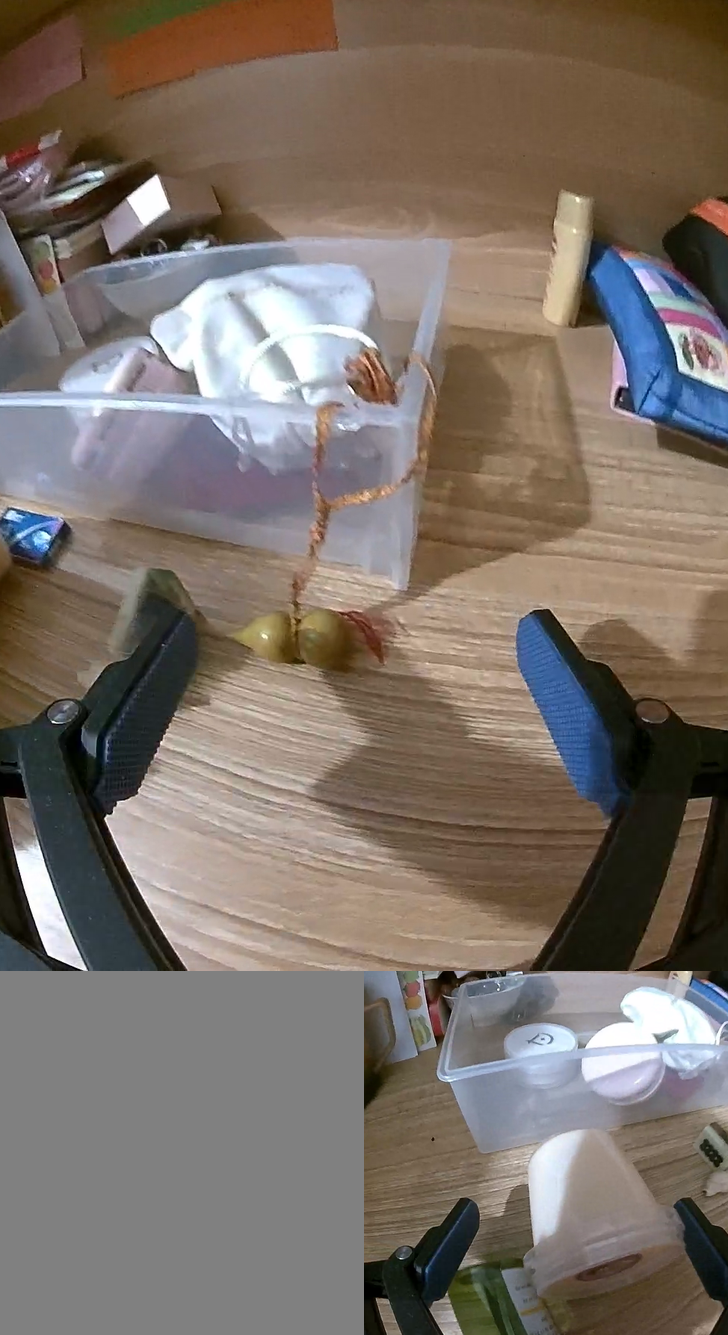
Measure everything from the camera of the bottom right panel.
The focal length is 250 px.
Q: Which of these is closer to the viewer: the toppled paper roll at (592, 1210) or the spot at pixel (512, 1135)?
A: the toppled paper roll at (592, 1210)
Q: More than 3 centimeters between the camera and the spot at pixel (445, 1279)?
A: yes
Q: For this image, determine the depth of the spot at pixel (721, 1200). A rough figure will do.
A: 14 centimeters
